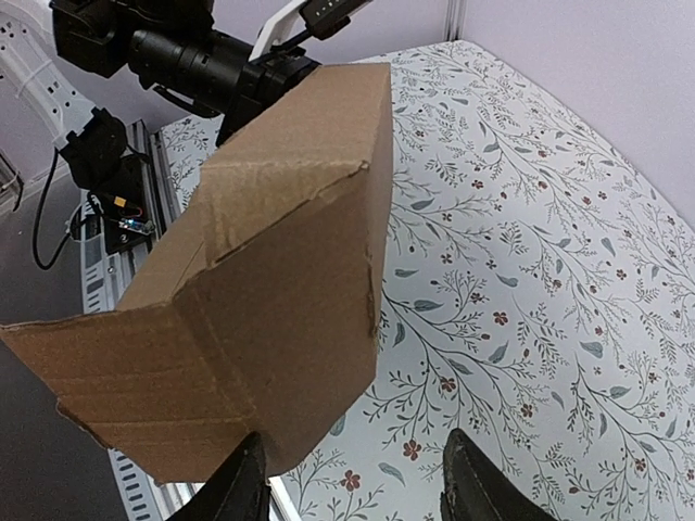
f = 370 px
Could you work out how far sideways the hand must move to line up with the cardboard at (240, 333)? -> 2.5 cm to the left.
